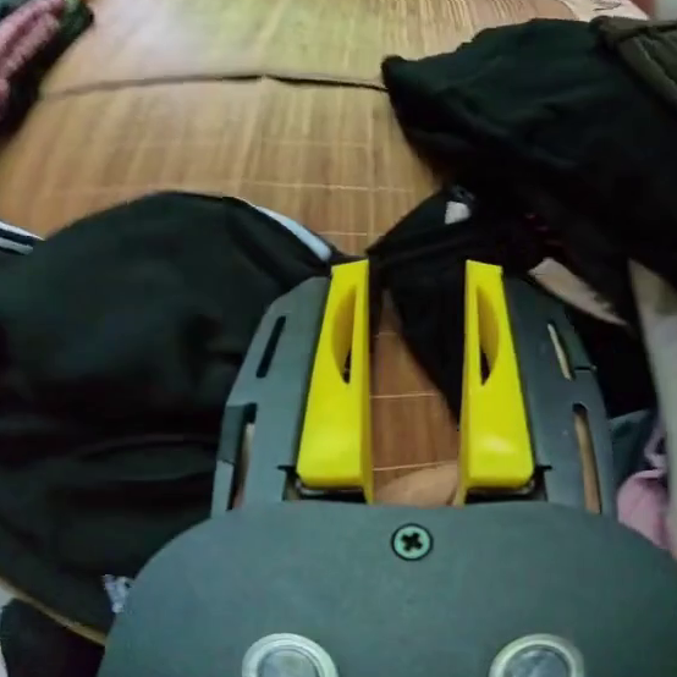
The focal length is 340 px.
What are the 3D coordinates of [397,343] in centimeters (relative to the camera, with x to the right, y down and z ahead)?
(7.4, 0.7, 42.9)

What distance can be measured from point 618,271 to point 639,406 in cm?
20.5

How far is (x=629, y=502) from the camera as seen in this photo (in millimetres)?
314

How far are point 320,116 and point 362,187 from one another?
0.165 metres

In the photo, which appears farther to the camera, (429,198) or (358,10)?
(358,10)

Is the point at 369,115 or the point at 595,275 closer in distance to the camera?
the point at 595,275

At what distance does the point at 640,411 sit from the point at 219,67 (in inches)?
37.32

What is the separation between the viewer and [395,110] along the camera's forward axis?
510 mm

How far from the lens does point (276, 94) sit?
1.680ft

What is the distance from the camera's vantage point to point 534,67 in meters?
0.345

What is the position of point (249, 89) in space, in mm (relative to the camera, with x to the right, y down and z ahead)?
(-185, -433, 514)

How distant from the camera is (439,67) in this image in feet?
1.439

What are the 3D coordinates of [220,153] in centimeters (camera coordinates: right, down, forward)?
(-20.1, -28.1, 48.5)

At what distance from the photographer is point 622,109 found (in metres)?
0.249

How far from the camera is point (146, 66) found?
20.81 inches

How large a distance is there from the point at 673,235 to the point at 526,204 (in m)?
0.213

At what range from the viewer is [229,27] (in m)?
0.555

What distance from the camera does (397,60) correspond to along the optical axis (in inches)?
18.89

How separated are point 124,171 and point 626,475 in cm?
88.2

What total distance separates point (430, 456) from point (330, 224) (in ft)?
1.100

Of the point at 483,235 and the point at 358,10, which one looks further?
the point at 358,10
